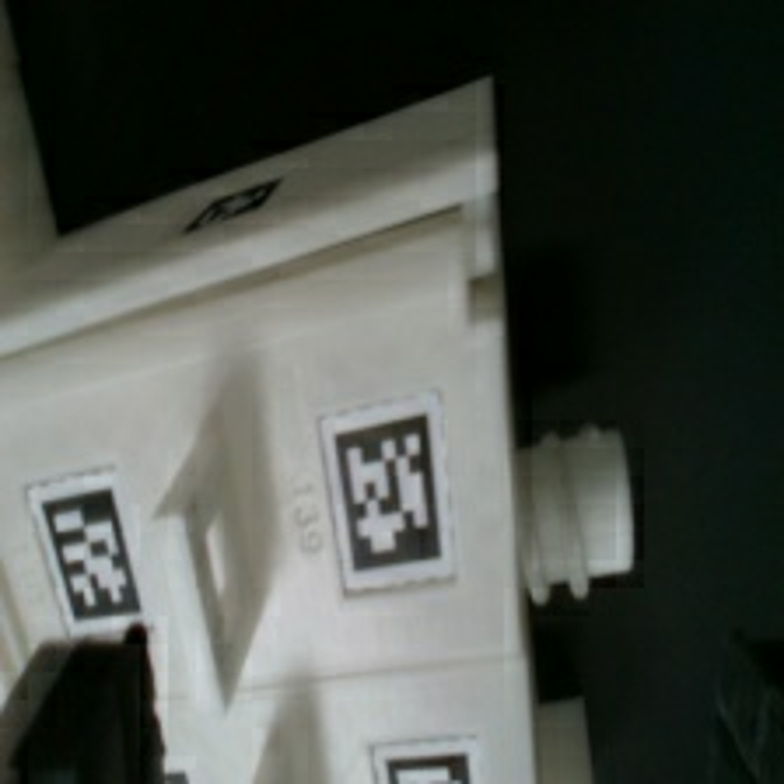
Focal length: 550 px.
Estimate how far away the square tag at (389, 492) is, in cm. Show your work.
Physical span ≈ 2.4 cm
Edge pixels: (334, 501), (445, 484)
Apparent span = √((445 − 334)² + (501 − 484)²) = 112 px
Distance = focal length × physical span ÷ apparent span = 550 × 2.4 ÷ 112 = 11.8 cm
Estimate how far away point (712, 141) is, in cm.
14.5
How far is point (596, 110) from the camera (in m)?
0.147
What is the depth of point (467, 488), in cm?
11.3
